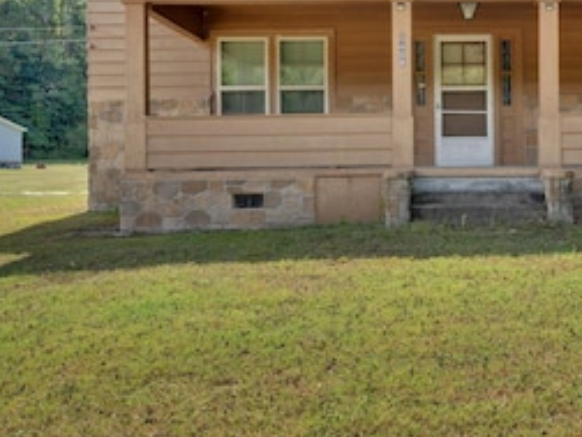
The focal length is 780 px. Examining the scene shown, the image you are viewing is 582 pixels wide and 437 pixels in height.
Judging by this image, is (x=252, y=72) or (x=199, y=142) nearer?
(x=199, y=142)

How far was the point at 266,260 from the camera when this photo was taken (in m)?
7.70

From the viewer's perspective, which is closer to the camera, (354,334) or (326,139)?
(354,334)

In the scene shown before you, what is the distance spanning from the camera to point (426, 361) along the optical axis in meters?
4.47

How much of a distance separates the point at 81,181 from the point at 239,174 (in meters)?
18.0

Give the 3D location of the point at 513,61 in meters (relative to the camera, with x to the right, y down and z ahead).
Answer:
(3.53, -2.50, 11.85)

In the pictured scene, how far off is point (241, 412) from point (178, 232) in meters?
6.29

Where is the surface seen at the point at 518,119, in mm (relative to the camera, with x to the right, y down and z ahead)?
(3606, -1582, 11890)

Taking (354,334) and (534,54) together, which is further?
(534,54)

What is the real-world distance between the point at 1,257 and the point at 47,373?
4.44m

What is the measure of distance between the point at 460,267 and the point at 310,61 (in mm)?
6648

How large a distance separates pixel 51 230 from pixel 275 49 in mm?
4267

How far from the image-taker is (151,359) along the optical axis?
4966 mm

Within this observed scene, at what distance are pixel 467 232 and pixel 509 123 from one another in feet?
13.5

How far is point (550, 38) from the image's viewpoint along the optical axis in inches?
375

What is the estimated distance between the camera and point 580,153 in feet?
31.2

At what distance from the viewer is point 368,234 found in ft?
28.7

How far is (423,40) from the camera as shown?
39.8 feet

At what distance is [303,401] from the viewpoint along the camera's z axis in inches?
163

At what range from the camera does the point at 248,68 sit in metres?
12.8

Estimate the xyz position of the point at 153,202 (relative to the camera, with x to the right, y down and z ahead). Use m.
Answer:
(-1.68, -0.22, 10.45)

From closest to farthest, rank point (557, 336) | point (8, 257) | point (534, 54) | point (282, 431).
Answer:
point (282, 431) < point (557, 336) < point (8, 257) < point (534, 54)

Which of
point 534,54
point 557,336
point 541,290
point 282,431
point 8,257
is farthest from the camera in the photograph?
point 534,54
